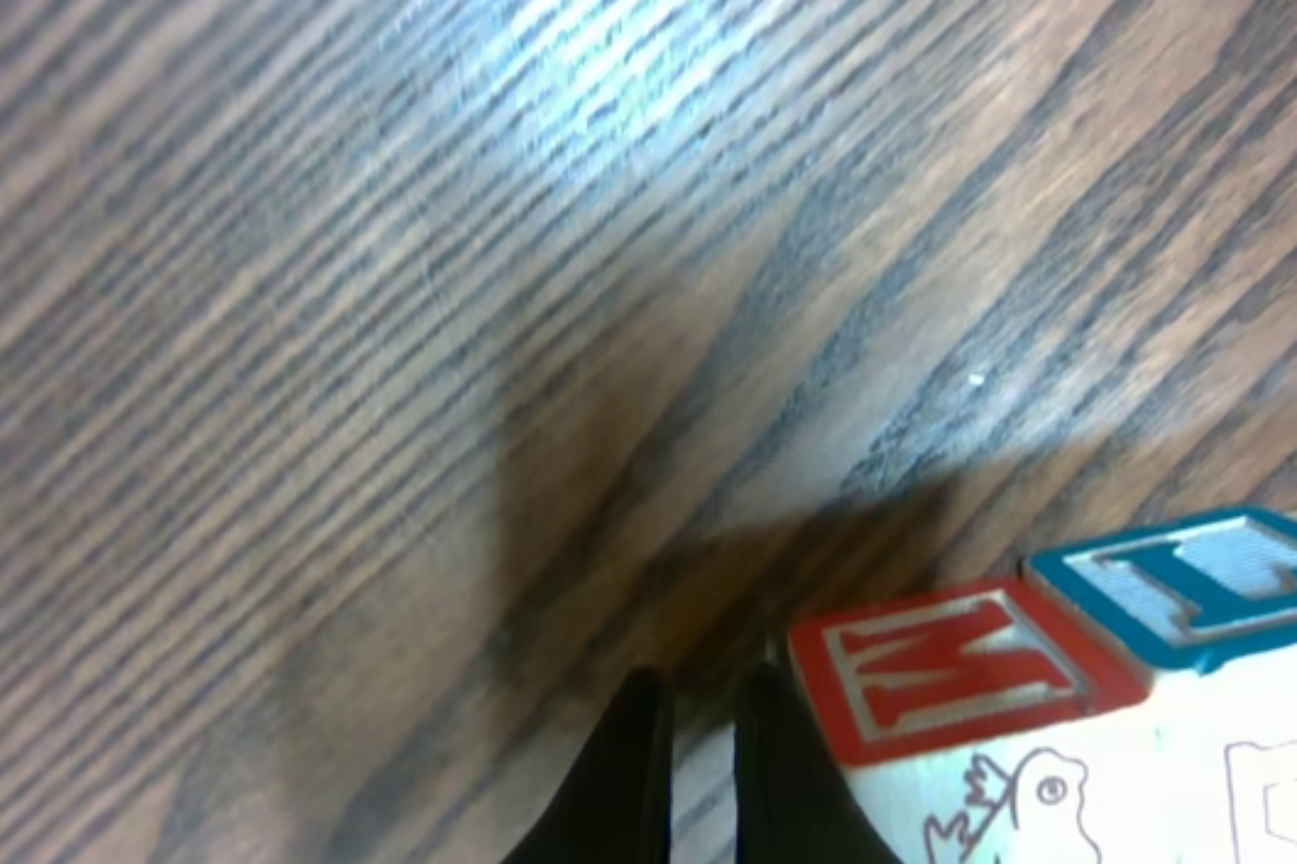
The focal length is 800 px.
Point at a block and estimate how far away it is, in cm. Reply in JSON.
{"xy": [989, 733], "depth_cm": 7.0}
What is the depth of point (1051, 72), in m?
0.087
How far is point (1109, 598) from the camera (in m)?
0.083
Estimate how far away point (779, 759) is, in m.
0.070
